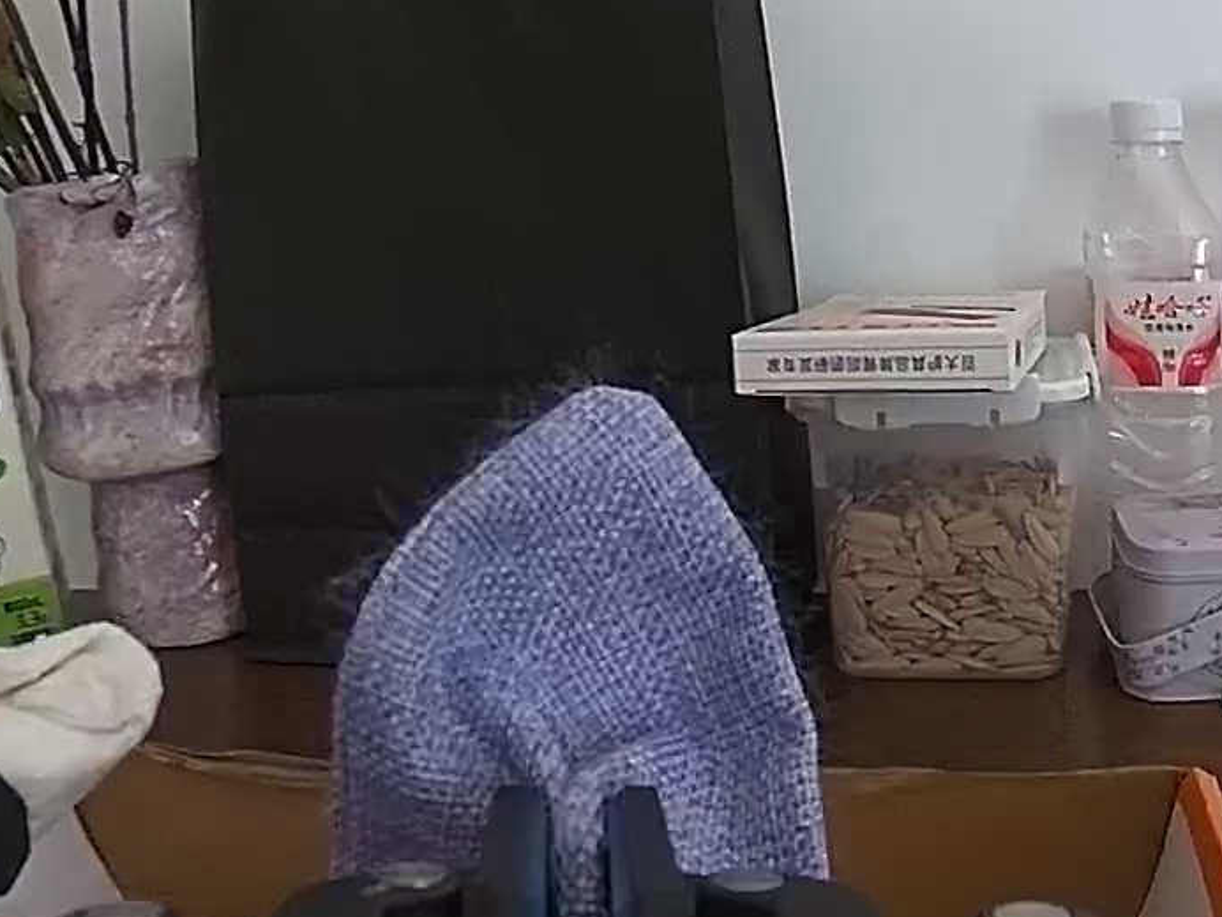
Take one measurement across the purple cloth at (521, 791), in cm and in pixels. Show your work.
True size ≈ 5.7 cm
Opposite edges: (334, 807), (818, 766)
Size in pixels = √((818 - 334)² + (807 - 766)²) = 486 px
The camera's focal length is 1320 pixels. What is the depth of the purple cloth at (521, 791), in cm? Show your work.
Distance from the camera = focal length × true size / size in pixels = 1320 × 5.7 / 486 = 15.5 cm
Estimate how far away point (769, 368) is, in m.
0.44
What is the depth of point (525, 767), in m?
0.15
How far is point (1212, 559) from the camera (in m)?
0.44
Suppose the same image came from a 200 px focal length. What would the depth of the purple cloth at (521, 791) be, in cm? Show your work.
Distance from the camera = focal length × true size / size in pixels = 200 × 5.7 / 486 = 2.3 cm
